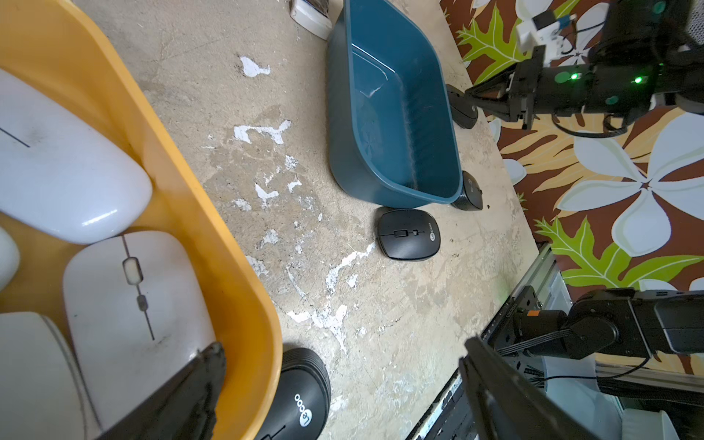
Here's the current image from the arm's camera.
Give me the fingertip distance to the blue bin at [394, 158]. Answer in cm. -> 28.2 cm
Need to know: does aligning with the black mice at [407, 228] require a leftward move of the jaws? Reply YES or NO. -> NO
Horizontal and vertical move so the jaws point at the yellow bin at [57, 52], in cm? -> 16.5 cm left, 10.2 cm up
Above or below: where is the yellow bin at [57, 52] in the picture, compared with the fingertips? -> above
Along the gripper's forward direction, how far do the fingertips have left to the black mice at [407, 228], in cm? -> 18.5 cm
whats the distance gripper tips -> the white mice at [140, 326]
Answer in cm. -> 11.8 cm
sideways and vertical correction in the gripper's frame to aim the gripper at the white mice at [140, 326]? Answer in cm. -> 11.2 cm left, 2.1 cm down
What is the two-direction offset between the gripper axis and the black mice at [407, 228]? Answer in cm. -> 6.6 cm right, 5.3 cm down
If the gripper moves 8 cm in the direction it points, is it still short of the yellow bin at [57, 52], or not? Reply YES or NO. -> YES
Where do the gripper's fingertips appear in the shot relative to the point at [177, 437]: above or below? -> above
